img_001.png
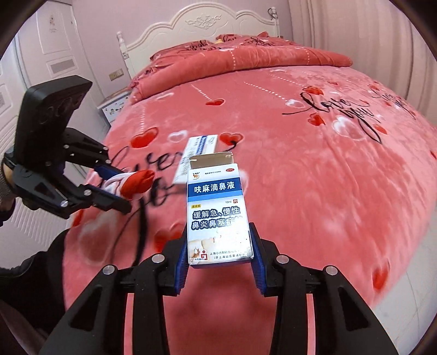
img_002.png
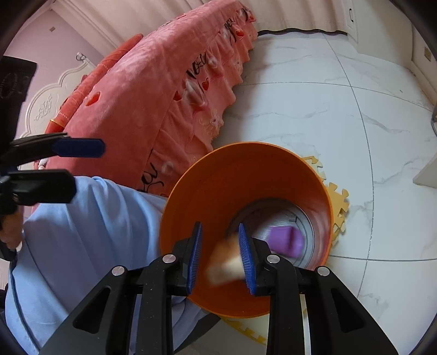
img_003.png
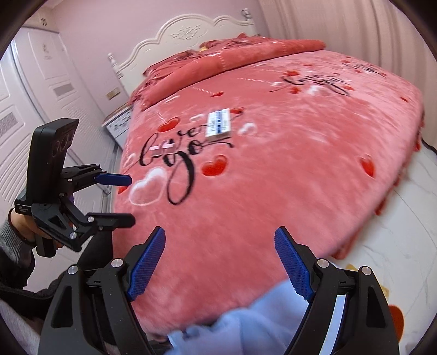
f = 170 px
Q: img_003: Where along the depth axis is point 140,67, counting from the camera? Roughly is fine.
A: 1449 millimetres
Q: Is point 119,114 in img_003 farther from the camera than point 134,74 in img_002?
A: yep
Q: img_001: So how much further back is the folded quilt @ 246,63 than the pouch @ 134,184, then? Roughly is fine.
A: 567 millimetres
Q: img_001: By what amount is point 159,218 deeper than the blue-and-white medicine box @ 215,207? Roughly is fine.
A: 131 millimetres
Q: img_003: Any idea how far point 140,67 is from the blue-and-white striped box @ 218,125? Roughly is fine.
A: 1866 millimetres
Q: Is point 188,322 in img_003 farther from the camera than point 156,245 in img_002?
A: nope
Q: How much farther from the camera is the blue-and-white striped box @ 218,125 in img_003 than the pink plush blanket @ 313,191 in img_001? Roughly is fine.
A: 166 millimetres
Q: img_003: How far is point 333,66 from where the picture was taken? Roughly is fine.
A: 579 millimetres
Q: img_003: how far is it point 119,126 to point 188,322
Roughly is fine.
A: 1872 millimetres
